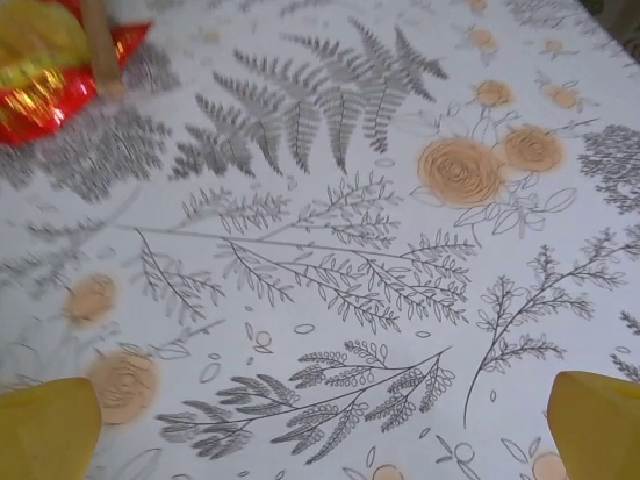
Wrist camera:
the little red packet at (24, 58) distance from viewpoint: 8.5 inches
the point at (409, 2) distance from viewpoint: 10.8 inches
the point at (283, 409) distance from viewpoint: 6.6 inches
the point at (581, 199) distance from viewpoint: 8.4 inches
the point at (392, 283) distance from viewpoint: 7.5 inches
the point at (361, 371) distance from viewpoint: 6.9 inches
